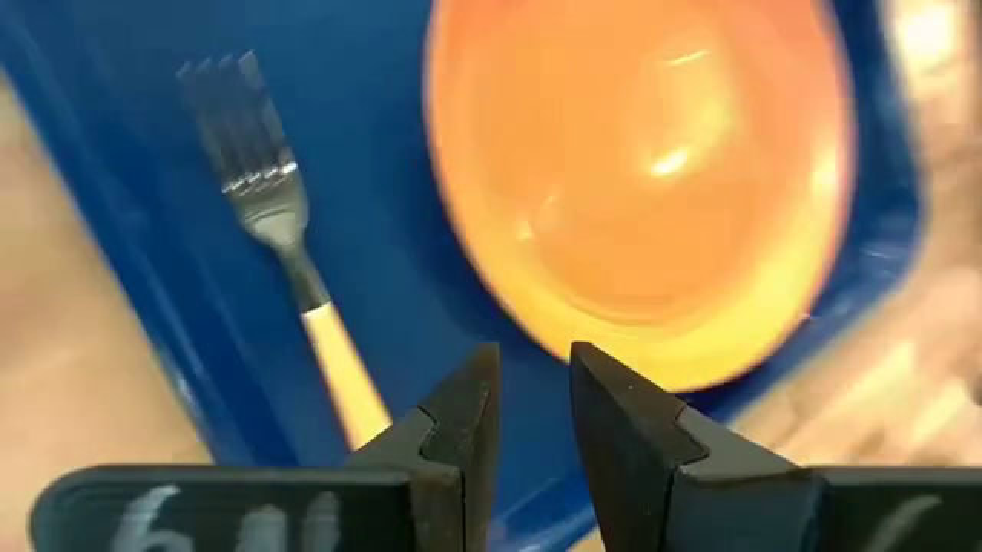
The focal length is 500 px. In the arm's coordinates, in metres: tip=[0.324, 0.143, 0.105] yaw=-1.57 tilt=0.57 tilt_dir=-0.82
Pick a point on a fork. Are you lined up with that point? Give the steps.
Fork: at (293, 261)
Spot straight below the gripper: (406, 333)
Error right in the picture ≈ -0.046 m
Error up in the picture ≈ 0.029 m
Picture right, in the arm's axes = (cos(yaw), sin(yaw)) = (cos(-1.57), sin(-1.57)) = (0.001, -1.000)
Picture up, in the arm's axes = (-sin(yaw), cos(yaw)) = (1.000, 0.001)
Move = error right · picture right + error up · picture up = -0.046 · (0.001, -1.000) + 0.029 · (1.000, 0.001) = (0.029, 0.046) m
New position = tip + move = (0.324, 0.143) + (0.029, 0.046) = (0.353, 0.189) m
Distance to move = √(0.029² + 0.046²) = 0.054 m
Lined up (within 0.02 m)? 0.054 ≥ 0.02, so no
